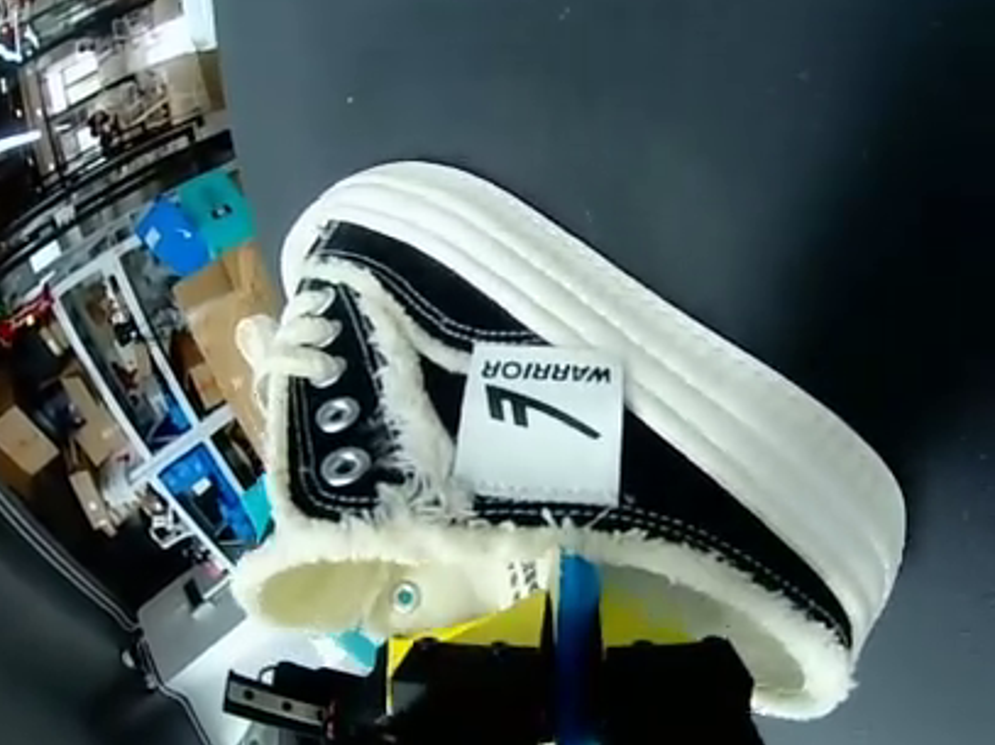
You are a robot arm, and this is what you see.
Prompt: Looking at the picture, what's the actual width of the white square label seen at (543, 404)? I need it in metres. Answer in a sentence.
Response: From the image, the width of the white square label seen at (543, 404) is estimated at 0.035 m.

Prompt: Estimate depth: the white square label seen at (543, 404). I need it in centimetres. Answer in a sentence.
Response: Along the camera's viewing axis, the white square label seen at (543, 404) is 11.2 cm out.

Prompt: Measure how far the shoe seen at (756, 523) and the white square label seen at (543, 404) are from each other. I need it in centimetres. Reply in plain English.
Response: Straight-line distance, the shoe seen at (756, 523) to the white square label seen at (543, 404): 5.3 cm.

